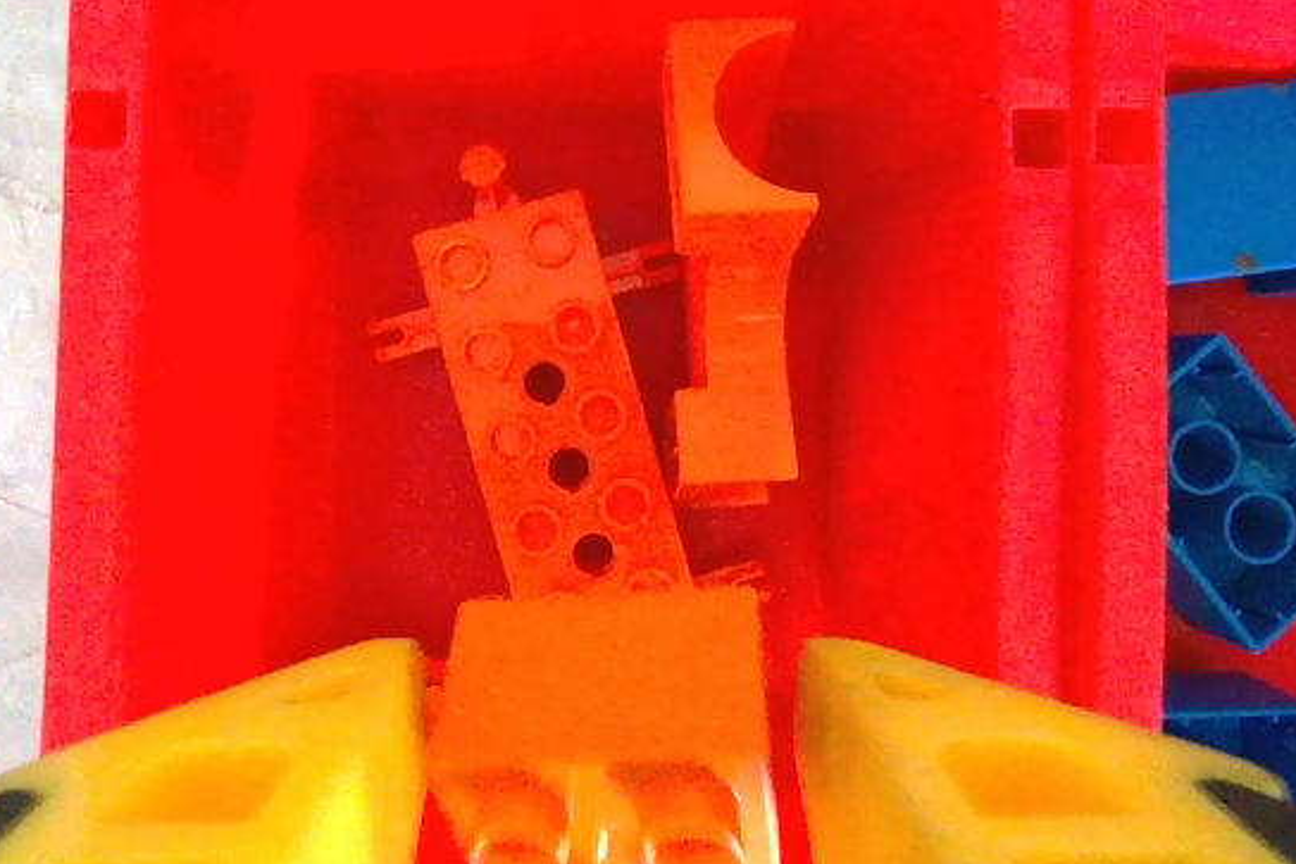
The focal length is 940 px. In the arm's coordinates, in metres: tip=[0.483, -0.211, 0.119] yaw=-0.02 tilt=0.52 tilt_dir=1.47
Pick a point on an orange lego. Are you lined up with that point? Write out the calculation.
Orange lego: at (599, 746)
Spot straight below the gripper: (611, 692)
Error right in the image ≈ -0.002 m
Error up in the image ≈ -0.002 m
Image right, in the arm's axes = (cos(yaw), sin(yaw)) = (cos(-0.02), sin(-0.02)) = (1.000, -0.020)
Image up, in the arm's axes = (-sin(yaw), cos(yaw)) = (0.020, 1.000)
Move = error right * image right + error up * image up = -0.002 * (1.000, -0.020) + (-0.002) * (0.020, 1.000) = (-0.002, -0.002) m
New position = tip + move = (0.483, -0.211) + (-0.002, -0.002) = (0.481, -0.213) m
Length of the move = sqrt((-0.002)^2 + (-0.002)^2) = 0.003 m
Lined up (within 0.02 m)? 0.003 < 0.02, so yes
